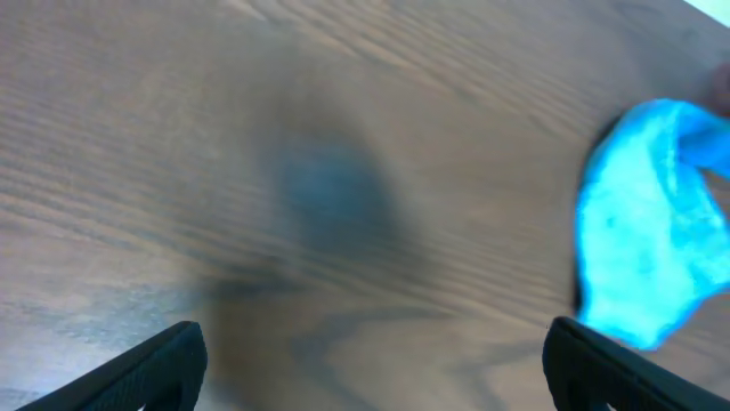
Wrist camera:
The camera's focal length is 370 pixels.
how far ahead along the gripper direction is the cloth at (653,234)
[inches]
roughly 8.6 inches
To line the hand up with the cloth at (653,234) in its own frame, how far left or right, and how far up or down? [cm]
26.0 centimeters to the right and 9.8 centimeters down
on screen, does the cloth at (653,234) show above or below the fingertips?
above
